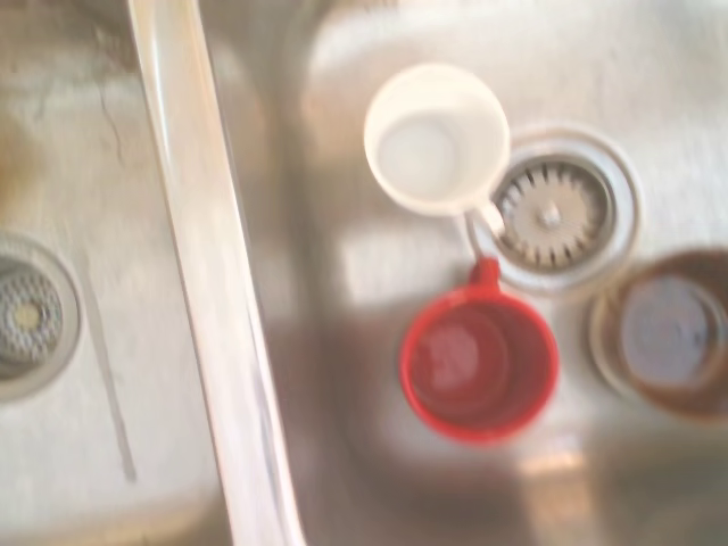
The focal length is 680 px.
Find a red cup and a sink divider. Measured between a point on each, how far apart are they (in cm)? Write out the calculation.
Red cup: pixel (478, 362), depth: about 49.3 cm
Sink divider: pixel (216, 296), depth: about 28.0 cm
Difference across the image: about 15.0 cm
Depth difference = 49.3 - 28.0 = 21.3 cm
Total distance = sqrt(difference across the image^2 + depth difference^2) = sqrt(15.0^2 + 21.3^2) = 26.1 cm
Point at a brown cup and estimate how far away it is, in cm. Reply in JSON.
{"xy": [667, 329], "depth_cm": 48.4}
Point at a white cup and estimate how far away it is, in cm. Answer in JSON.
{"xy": [437, 138], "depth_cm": 47.8}
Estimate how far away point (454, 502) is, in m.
0.486
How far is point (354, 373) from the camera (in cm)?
49.4
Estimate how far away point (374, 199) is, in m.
0.490
